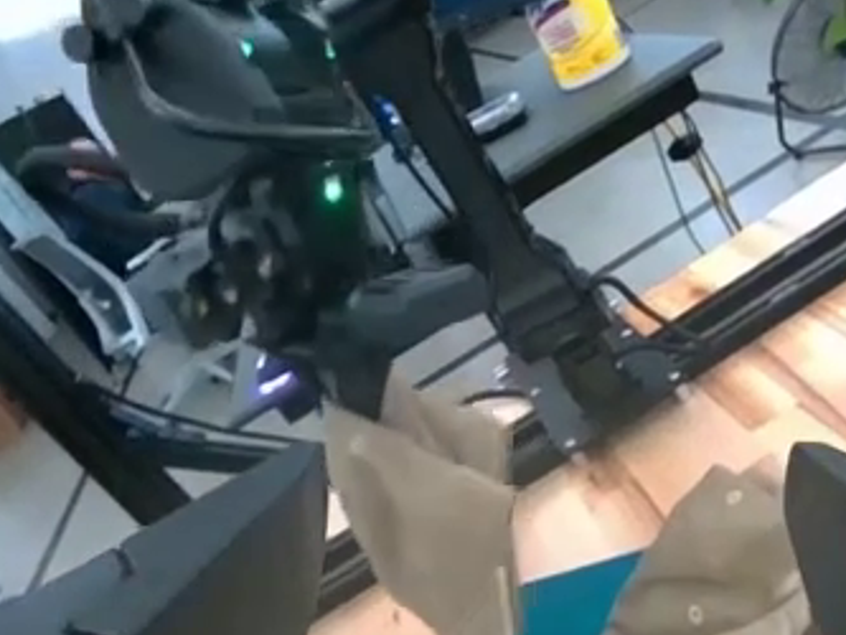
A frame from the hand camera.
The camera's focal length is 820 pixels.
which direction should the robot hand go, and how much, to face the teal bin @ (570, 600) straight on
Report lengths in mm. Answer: right 43 mm; down 288 mm
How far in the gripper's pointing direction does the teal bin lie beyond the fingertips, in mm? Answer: 340 mm
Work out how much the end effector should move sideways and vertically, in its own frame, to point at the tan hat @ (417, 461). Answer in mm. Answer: left 44 mm; down 136 mm
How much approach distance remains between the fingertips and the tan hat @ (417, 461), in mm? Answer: 250 mm
